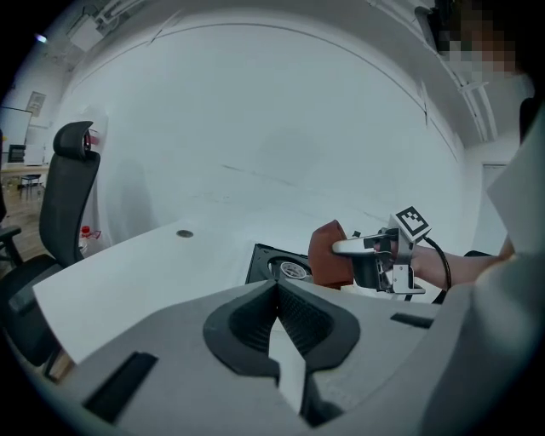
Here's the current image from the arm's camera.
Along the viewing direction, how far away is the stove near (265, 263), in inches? Somewhere near 12.2 inches.
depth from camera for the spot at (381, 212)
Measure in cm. Close to 62.4 centimetres.
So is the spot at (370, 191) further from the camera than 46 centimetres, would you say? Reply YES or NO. YES
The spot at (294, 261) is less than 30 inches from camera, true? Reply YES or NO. YES
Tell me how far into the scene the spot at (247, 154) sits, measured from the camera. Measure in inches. The depth is 21.0 inches.
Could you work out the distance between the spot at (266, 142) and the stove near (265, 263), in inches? ~19.8 inches
